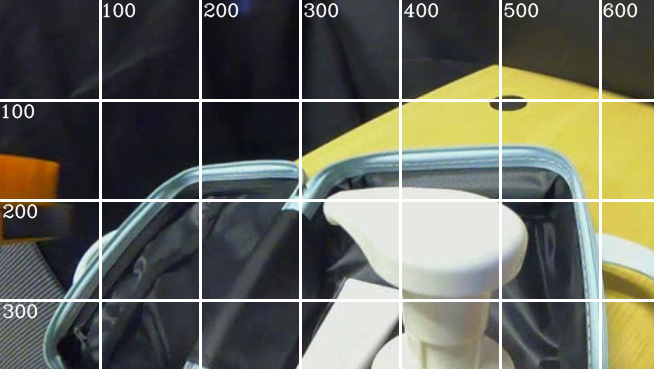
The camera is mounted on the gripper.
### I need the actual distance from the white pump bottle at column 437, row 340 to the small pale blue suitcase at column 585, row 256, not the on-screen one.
approx. 0.172 meters

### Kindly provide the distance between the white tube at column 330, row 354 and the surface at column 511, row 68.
approx. 0.590 meters

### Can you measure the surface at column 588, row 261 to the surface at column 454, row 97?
approx. 0.428 meters

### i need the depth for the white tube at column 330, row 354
approx. 0.243 meters

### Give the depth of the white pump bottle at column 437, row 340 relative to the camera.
approx. 0.087 meters

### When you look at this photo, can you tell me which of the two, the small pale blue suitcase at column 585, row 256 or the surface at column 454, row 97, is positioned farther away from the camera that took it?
the surface at column 454, row 97

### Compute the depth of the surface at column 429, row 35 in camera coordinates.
approx. 0.690 meters

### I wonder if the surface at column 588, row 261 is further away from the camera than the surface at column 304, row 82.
no

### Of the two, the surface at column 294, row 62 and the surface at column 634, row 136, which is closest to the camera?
the surface at column 634, row 136

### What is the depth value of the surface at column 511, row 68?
approx. 0.585 meters

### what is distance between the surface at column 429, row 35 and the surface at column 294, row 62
approx. 0.307 meters

